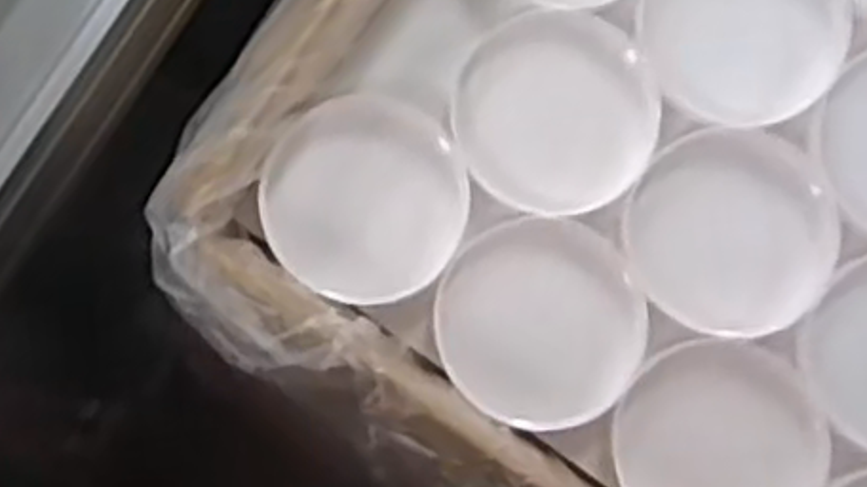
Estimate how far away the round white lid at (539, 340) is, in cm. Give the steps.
Endpoints: (431, 326), (649, 326)
Physical span: about 8.1 cm
Span in pixels = 649 - 431 = 218 px
Focal length: about 1270 px
Depth = focal length * physical span / span in pixels = 1270 * 8.1 / 218 = 47.2 cm
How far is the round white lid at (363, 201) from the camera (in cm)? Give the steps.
Endpoints: (361, 93), (361, 310)
Physical span: about 8.2 cm
Span in pixels = 310 - 93 = 217 px
Depth = focal length * physical span / span in pixels = 1270 * 8.2 / 217 = 48.0 cm
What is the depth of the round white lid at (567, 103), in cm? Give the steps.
Endpoints: (451, 115), (660, 115)
Physical span: about 7.9 cm
Span in pixels = 660 - 451 = 209 px
Depth = focal length * physical span / span in pixels = 1270 * 7.9 / 209 = 48.0 cm
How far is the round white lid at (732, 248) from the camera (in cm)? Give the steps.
Endpoints: (622, 235), (841, 235)
Physical span: about 8.2 cm
Span in pixels = 841 - 622 = 219 px
Depth = focal length * physical span / span in pixels = 1270 * 8.2 / 219 = 47.6 cm
